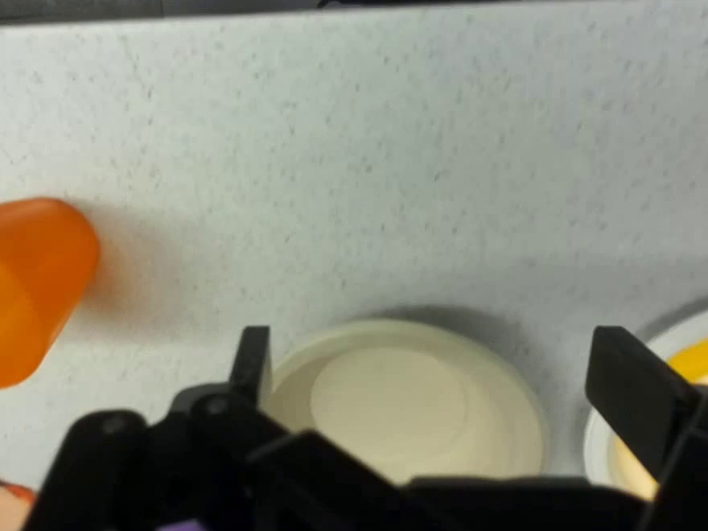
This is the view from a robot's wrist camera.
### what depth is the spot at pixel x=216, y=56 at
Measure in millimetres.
The camera is 263 millimetres from the spot at pixel x=216, y=56.

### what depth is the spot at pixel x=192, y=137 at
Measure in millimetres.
The camera is 279 millimetres from the spot at pixel x=192, y=137.

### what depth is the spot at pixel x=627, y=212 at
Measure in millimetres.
The camera is 280 millimetres from the spot at pixel x=627, y=212.

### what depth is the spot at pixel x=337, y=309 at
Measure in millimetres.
The camera is 314 millimetres from the spot at pixel x=337, y=309.

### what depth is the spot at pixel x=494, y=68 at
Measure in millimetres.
The camera is 258 millimetres from the spot at pixel x=494, y=68.

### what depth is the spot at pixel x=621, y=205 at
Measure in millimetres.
The camera is 279 millimetres from the spot at pixel x=621, y=205.

